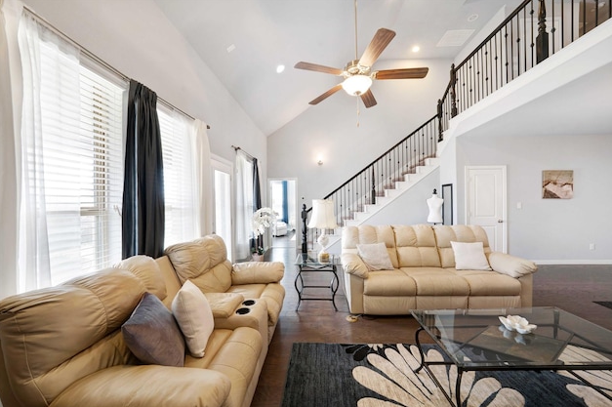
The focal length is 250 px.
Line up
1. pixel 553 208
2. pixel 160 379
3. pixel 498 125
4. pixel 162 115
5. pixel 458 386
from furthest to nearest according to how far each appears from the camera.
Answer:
pixel 553 208 → pixel 498 125 → pixel 162 115 → pixel 458 386 → pixel 160 379

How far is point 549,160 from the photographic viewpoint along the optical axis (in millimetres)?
4968

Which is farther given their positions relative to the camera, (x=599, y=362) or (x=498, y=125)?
(x=498, y=125)

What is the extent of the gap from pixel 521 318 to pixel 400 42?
6.57 m

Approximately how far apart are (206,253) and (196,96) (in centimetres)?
208

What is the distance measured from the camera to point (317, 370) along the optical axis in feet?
6.55

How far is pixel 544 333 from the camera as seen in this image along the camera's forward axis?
5.87 feet

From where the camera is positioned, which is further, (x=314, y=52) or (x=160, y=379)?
(x=314, y=52)

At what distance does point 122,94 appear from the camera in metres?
2.11

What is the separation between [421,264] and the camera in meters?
3.30

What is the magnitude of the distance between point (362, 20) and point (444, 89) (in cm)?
384

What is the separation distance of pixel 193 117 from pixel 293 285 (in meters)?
2.82

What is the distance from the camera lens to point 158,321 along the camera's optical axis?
132 cm

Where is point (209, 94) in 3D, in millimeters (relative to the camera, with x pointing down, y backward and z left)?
(-1563, -3597, 1382)

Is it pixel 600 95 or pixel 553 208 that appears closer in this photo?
pixel 600 95

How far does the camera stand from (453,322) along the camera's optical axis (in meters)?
1.98

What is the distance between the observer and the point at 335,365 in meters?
2.05

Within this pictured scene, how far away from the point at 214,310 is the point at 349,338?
1391 millimetres

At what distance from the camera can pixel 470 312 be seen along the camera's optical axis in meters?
2.13

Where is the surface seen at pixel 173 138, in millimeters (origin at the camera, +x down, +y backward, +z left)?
(-745, -2871, 1514)

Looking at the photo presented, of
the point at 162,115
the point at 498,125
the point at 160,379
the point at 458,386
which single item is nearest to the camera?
the point at 160,379

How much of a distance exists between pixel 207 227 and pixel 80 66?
201 centimetres

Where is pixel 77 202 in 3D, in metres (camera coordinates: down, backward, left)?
(-0.01, -1.66, 1.50)
